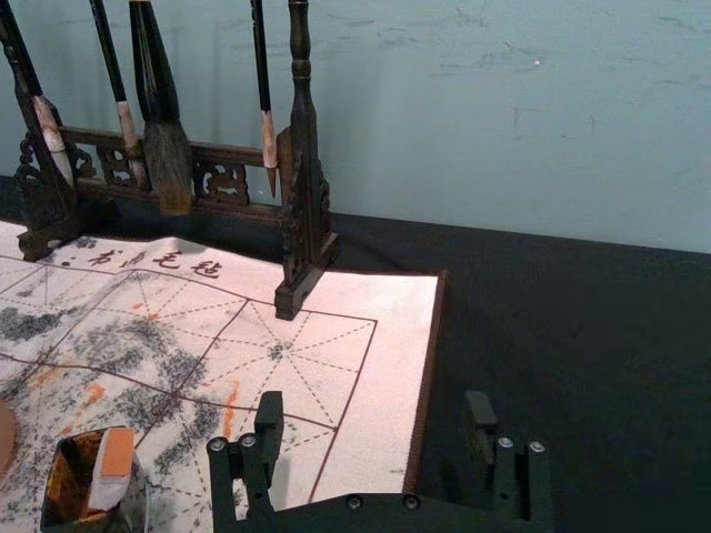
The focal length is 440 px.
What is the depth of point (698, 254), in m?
0.38
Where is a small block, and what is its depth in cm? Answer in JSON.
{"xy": [117, 463], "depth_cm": 17.8}
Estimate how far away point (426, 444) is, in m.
0.23
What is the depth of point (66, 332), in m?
0.30
